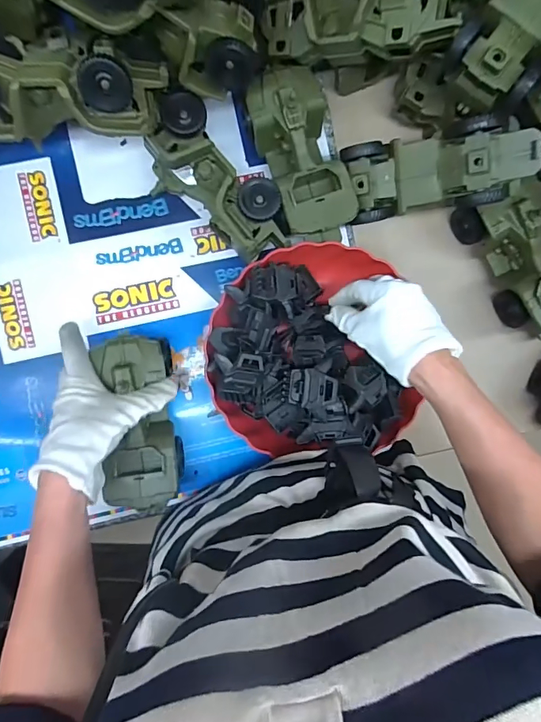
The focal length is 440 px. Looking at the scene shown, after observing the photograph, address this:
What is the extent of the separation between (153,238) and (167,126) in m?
0.123

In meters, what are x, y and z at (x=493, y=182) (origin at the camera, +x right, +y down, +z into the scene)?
(0.217, -0.174, 0.432)

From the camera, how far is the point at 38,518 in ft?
1.188

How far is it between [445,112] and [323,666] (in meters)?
0.519

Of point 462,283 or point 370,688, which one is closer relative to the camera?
point 370,688

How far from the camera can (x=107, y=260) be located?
1.685ft

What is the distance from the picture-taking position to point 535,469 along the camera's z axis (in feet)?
1.114

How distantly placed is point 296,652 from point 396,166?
0.442 meters

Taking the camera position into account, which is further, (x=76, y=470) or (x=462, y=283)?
(x=462, y=283)

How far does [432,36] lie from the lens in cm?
39.6

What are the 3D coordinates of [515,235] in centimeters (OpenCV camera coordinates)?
(26.9, -13.8, 48.6)

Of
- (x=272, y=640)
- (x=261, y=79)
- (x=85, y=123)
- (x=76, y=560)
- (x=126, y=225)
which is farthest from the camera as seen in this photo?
(x=126, y=225)

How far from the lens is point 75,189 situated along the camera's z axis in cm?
51.2

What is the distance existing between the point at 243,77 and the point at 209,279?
0.211 m

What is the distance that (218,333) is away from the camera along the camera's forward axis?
0.474m

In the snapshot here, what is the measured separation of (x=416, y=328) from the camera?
39.8 centimetres

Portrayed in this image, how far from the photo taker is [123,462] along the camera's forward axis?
0.467m

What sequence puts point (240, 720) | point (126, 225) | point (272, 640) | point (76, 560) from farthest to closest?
point (126, 225)
point (76, 560)
point (272, 640)
point (240, 720)

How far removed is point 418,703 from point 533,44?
488 mm

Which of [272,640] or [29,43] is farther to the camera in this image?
[29,43]

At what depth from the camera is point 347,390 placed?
489 mm

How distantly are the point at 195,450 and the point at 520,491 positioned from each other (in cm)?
33.8

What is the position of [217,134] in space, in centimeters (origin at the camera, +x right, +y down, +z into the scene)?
(-6.1, -26.4, 51.7)
